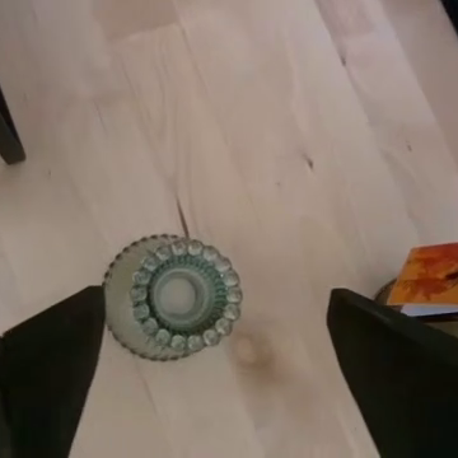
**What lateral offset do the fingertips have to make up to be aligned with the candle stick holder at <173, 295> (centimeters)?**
left by 1.1

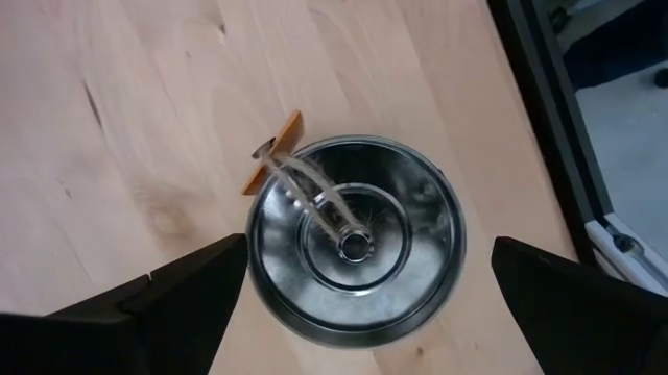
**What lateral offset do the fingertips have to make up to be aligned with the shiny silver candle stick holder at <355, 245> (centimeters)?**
left by 0.4

